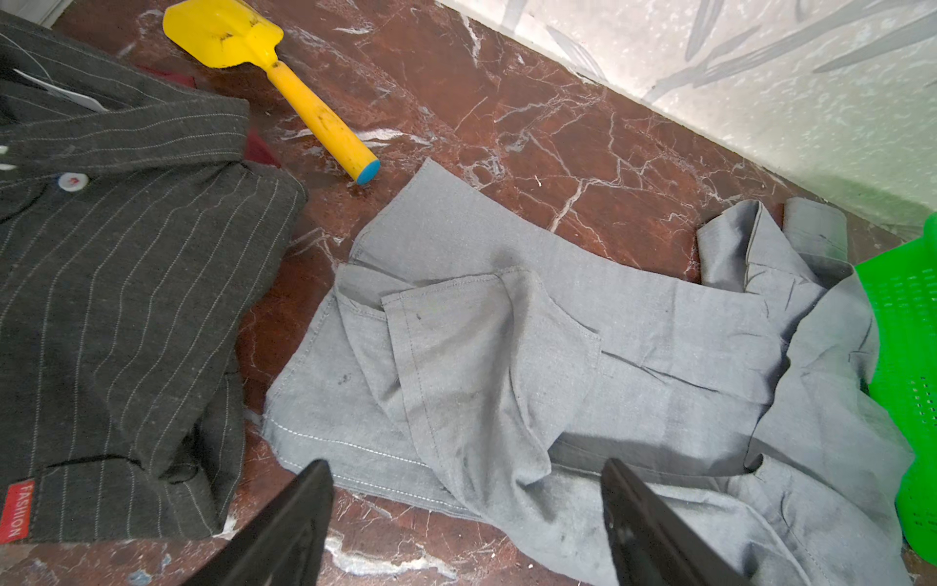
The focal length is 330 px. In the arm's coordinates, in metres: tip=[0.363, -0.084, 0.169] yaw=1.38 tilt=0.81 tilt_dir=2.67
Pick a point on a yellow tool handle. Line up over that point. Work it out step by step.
Yellow tool handle: at (333, 133)
Where the gripper would land: (403, 436)
Offset right in the image ≈ -0.067 m
Offset up in the image ≈ 0.208 m
Image right, in the arm's axes = (cos(yaw), sin(yaw)) = (cos(1.38), sin(1.38)) = (0.190, 0.982)
Image up, in the arm's axes = (-sin(yaw), cos(yaw)) = (-0.982, 0.190)
Move = offset right * image right + offset up * image up = -0.067 * (0.190, 0.982) + 0.208 * (-0.982, 0.190) = (-0.217, -0.026) m
Goal = tip + move = (0.363, -0.084) + (-0.217, -0.026) = (0.146, -0.110) m
Length of the move = sqrt((-0.217)^2 + (-0.026)^2) = 0.219 m
Already lined up (within 0.02 m)? 0.219 >= 0.02, so no
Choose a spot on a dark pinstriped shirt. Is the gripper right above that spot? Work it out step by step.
Dark pinstriped shirt: at (138, 261)
Where the gripper would land: (403, 436)
Offset right in the image ≈ -0.137 m
Offset up in the image ≈ 0.082 m
Image right, in the arm's axes = (cos(yaw), sin(yaw)) = (cos(1.38), sin(1.38)) = (0.190, 0.982)
Image up, in the arm's axes = (-sin(yaw), cos(yaw)) = (-0.982, 0.190)
Move = offset right * image right + offset up * image up = -0.137 * (0.190, 0.982) + 0.082 * (-0.982, 0.190) = (-0.107, -0.119) m
Goal = tip + move = (0.363, -0.084) + (-0.107, -0.119) = (0.256, -0.203) m
Length of the move = sqrt((-0.107)^2 + (-0.119)^2) = 0.160 m
Lined up (within 0.02 m)? 0.160 >= 0.02, so no
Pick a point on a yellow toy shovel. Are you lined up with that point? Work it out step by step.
Yellow toy shovel: at (222, 33)
Where the gripper would land: (403, 436)
Offset right in the image ≈ -0.154 m
Offset up in the image ≈ 0.273 m
Image right, in the arm's axes = (cos(yaw), sin(yaw)) = (cos(1.38), sin(1.38)) = (0.190, 0.982)
Image up, in the arm's axes = (-sin(yaw), cos(yaw)) = (-0.982, 0.190)
Move = offset right * image right + offset up * image up = -0.154 * (0.190, 0.982) + 0.273 * (-0.982, 0.190) = (-0.297, -0.099) m
Goal = tip + move = (0.363, -0.084) + (-0.297, -0.099) = (0.066, -0.183) m
Length of the move = sqrt((-0.297)^2 + (-0.099)^2) = 0.313 m
Lined up (within 0.02 m)? 0.313 >= 0.02, so no
